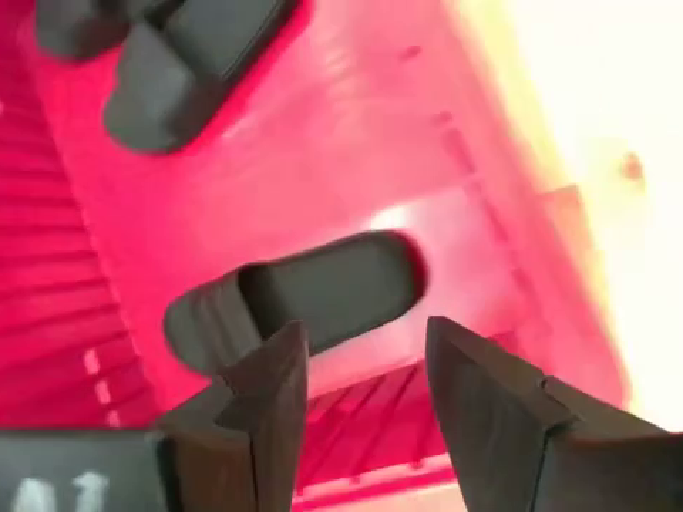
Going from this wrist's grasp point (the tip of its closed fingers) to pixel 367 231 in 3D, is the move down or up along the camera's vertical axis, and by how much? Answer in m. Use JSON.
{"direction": "up", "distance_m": 0.042}

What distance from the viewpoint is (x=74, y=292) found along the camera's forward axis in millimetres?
470

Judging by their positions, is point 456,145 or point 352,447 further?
point 456,145

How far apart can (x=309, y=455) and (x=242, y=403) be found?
24.7cm

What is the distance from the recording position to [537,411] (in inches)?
2.47

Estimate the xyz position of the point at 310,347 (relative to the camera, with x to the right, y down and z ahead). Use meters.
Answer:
(-0.028, 0.083, 0.416)

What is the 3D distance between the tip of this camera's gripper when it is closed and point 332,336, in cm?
30.2

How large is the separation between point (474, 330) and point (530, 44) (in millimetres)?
226

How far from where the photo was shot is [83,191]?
1.681 ft

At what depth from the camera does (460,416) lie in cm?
8.5

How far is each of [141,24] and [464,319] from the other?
383 millimetres

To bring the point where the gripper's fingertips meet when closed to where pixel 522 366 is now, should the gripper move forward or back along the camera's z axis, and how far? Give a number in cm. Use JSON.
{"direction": "back", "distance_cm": 3.1}

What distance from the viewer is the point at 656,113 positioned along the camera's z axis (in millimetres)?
325

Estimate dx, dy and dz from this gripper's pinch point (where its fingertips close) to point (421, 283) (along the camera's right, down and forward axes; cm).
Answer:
(6.1, 0.4, 28.5)

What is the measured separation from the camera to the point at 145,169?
487mm

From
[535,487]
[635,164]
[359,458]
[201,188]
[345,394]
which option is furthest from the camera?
[201,188]

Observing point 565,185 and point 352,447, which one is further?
point 565,185

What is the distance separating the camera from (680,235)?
325mm

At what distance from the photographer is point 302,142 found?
42.5 centimetres

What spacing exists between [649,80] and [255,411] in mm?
375

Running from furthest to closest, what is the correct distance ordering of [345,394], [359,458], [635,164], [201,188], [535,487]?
[201,188] → [345,394] → [635,164] → [359,458] → [535,487]

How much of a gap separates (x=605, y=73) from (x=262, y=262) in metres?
0.316

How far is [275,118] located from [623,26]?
0.930ft

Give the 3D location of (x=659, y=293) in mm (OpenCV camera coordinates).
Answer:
(228, 27, 333)

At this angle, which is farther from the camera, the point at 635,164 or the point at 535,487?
the point at 635,164

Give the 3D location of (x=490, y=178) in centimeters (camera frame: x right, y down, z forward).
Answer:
(11.8, -6.2, 37.2)

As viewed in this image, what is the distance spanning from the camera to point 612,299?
345 millimetres
